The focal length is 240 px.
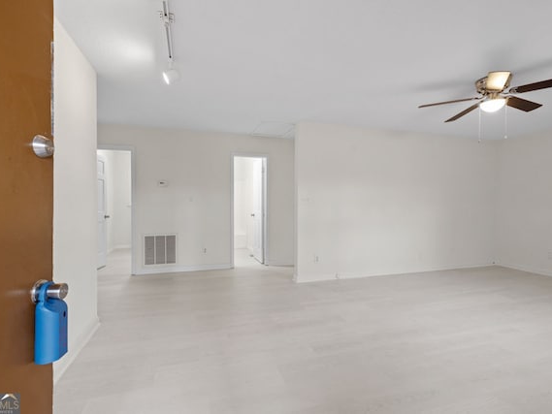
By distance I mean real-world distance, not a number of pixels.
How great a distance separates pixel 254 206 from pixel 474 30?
463cm

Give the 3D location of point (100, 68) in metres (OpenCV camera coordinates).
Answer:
(-1.70, -1.33, 2.29)

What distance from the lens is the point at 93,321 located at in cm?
230

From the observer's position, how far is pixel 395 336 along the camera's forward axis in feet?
7.66

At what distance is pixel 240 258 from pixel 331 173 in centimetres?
292

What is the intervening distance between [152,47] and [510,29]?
9.08ft

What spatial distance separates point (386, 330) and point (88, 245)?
2961 millimetres

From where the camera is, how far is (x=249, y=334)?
91.1 inches

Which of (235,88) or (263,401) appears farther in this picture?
(235,88)

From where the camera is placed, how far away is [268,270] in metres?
4.65

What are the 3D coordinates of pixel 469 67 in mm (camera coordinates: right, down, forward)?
(1813, -1316, 2362)

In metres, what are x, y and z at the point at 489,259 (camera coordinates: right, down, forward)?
(4.46, 1.10, 5.26)

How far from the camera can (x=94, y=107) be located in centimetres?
234

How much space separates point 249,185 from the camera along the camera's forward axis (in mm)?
7228

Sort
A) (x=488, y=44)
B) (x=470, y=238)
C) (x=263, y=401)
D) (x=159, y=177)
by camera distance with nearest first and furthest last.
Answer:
(x=263, y=401)
(x=488, y=44)
(x=159, y=177)
(x=470, y=238)

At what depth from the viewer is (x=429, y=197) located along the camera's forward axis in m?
4.75

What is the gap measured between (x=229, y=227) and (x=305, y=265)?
1.63 metres

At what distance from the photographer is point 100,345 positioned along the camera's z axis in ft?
6.82

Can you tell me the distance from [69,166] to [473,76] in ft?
12.5

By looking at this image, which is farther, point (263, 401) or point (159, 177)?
point (159, 177)

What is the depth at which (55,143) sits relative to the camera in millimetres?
1693

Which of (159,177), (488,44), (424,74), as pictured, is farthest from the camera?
(159,177)

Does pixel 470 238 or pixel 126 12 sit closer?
pixel 126 12
